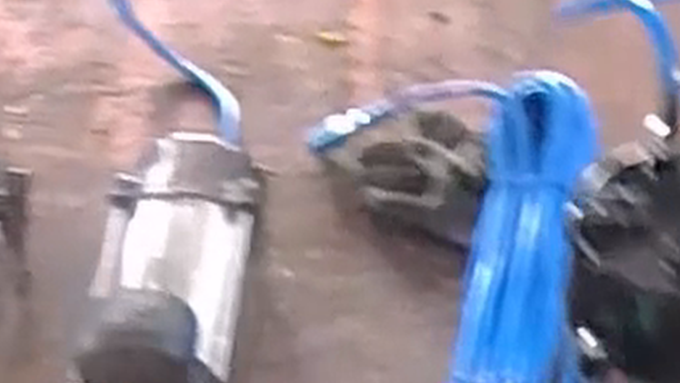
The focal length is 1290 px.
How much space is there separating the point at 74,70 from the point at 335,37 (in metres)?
0.19

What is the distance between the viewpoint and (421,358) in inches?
30.55

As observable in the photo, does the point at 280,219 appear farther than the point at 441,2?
No

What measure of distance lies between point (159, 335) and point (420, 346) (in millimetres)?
213

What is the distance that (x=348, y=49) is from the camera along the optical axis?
0.97m

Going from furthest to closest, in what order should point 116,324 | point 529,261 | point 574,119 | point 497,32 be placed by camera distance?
point 497,32
point 574,119
point 529,261
point 116,324

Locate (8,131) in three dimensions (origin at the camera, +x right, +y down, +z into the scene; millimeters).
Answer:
(-234, -43, 945)

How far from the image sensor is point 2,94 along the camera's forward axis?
0.97 m

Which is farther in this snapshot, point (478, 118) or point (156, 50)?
point (156, 50)

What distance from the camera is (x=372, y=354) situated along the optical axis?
2.592 feet

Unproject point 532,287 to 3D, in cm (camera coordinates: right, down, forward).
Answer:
(11.4, 5.6, 75.2)

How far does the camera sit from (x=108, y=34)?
39.30 inches

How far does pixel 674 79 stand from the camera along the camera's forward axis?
0.55 m

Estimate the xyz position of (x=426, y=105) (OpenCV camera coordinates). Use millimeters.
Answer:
(60, -59, 883)

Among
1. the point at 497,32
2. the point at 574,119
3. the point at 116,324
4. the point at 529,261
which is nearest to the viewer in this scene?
the point at 116,324

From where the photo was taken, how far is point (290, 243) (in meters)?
0.86

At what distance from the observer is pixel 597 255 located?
0.54m

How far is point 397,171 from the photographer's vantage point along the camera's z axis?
2.838 ft

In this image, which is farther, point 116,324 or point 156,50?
point 156,50

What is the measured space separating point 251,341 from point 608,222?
1.043ft

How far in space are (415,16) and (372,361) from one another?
32.9 centimetres

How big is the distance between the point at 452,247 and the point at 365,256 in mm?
58

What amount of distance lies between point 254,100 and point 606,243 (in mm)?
457
